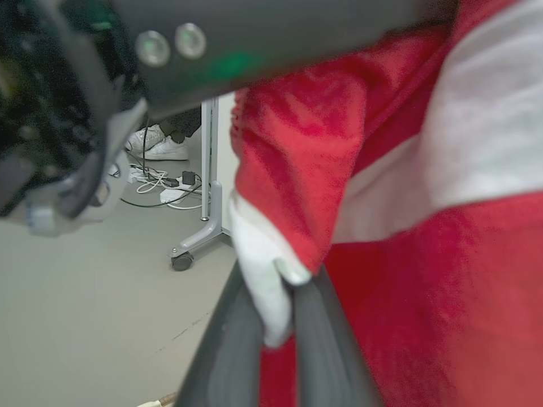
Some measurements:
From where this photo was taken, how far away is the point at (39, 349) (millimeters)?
610mm.

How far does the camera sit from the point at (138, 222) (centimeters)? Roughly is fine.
110cm.

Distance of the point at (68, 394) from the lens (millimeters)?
535mm.

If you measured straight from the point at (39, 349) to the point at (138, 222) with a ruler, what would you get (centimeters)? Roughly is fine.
55cm.

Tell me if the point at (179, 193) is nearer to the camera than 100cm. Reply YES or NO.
NO.

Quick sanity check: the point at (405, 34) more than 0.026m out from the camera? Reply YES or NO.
YES.

